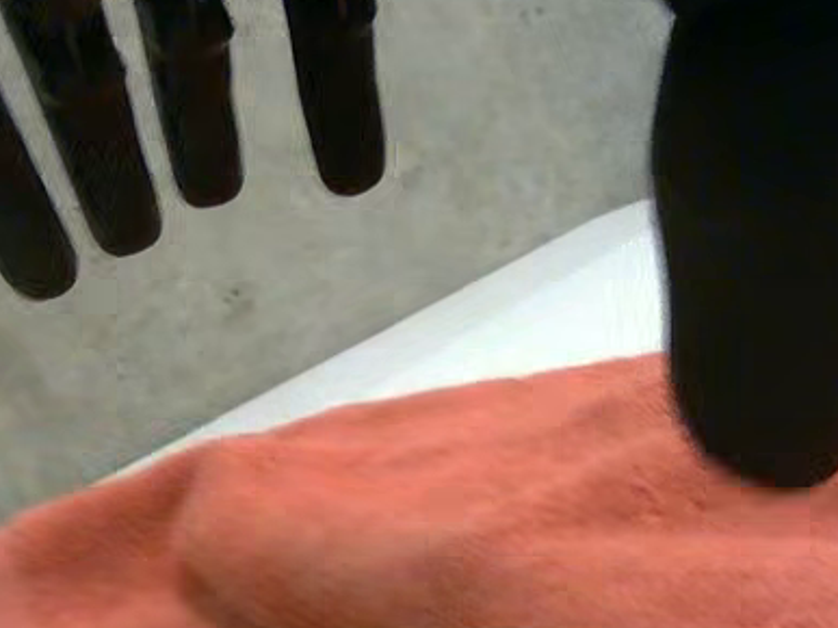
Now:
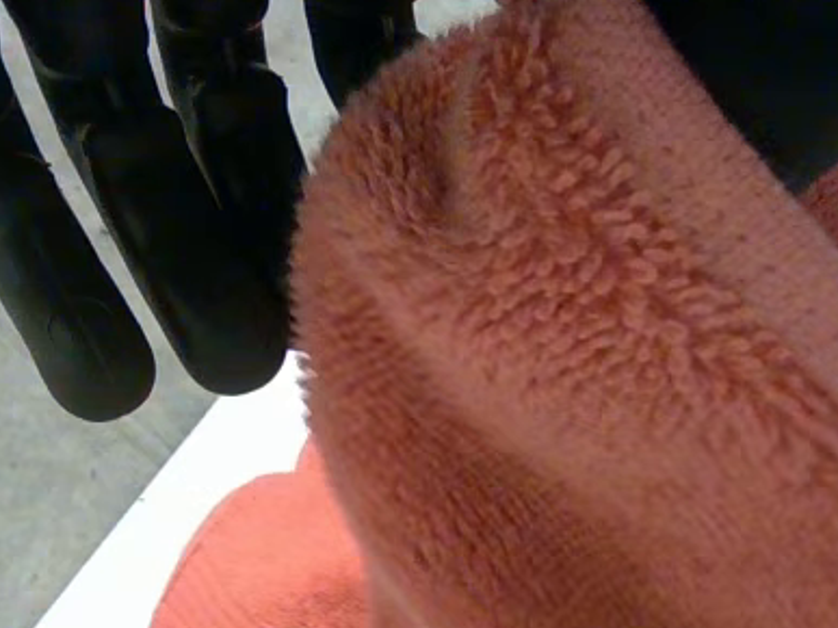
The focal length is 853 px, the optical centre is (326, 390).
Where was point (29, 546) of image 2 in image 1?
out of view
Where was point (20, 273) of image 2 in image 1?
moved
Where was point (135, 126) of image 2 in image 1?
moved
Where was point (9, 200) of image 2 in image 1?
moved
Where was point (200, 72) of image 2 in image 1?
moved
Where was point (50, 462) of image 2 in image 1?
out of view
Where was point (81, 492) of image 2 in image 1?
out of view
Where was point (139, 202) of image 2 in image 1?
moved
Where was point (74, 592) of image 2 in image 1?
out of view
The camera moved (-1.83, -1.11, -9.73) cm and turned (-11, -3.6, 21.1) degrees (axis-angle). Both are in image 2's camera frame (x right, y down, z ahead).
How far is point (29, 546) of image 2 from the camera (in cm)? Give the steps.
In image 1: out of view, so can't triangulate
Depth by eye ≈ 61.8 cm
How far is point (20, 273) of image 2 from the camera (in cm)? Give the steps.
In image 1: it moved, so can't triangulate
Depth by eye ≈ 12.1 cm
